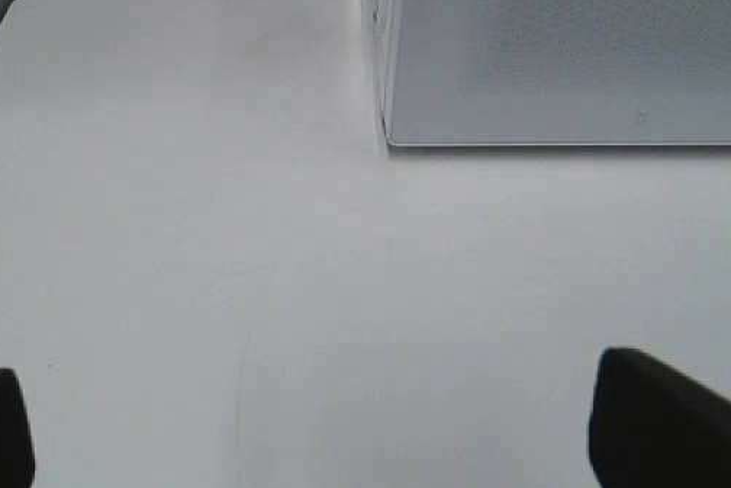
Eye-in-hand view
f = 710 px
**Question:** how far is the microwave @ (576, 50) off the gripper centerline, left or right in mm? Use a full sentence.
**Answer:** The lateral offset of the microwave @ (576, 50) from the gripper fingertips is 175 mm to the right.

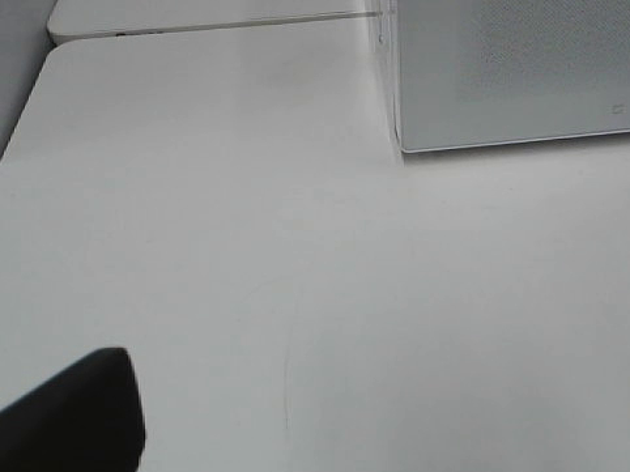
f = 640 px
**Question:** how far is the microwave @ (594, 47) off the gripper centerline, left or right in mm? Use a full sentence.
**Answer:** The lateral offset of the microwave @ (594, 47) from the gripper fingertips is 147 mm to the right.

